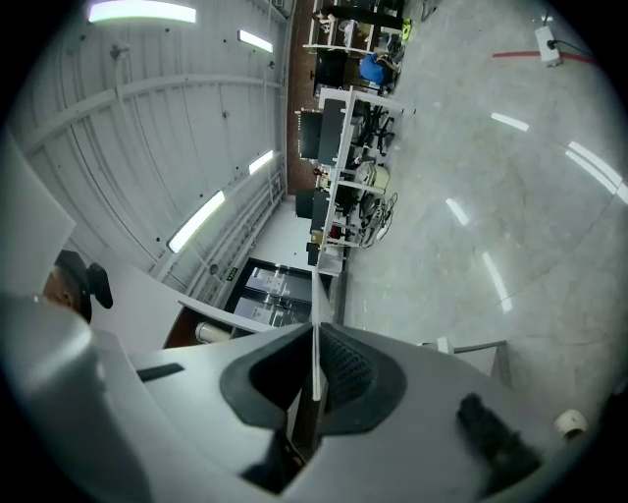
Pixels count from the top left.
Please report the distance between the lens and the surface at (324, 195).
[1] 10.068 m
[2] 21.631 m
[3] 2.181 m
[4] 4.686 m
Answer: [3]
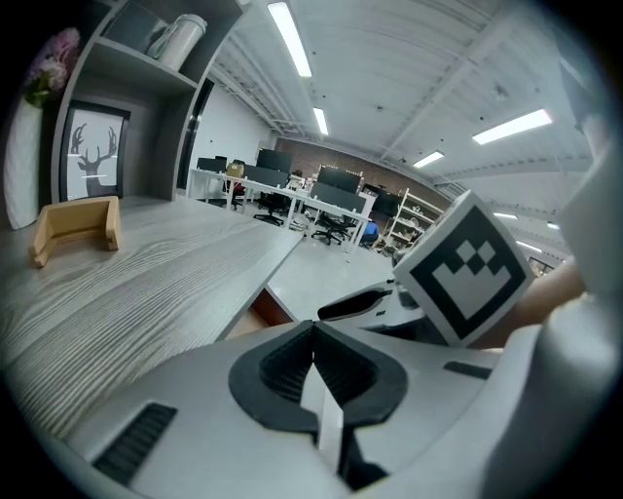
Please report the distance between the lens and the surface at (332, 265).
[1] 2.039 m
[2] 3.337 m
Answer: [1]
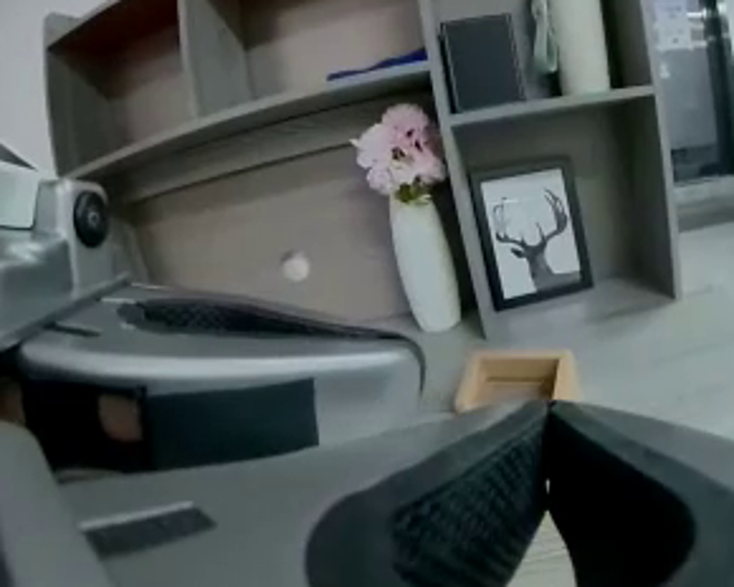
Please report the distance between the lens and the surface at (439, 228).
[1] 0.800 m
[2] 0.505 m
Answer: [2]
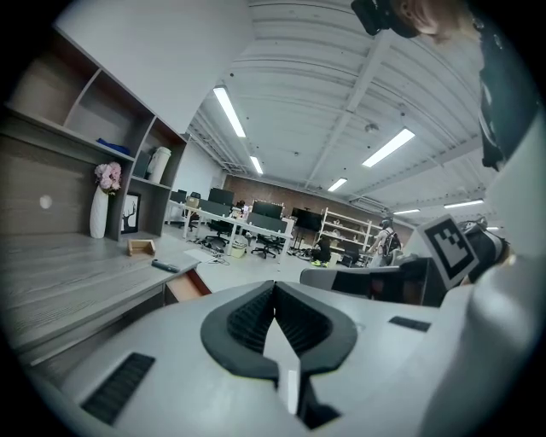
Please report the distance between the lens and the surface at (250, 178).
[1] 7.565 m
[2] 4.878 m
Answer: [2]
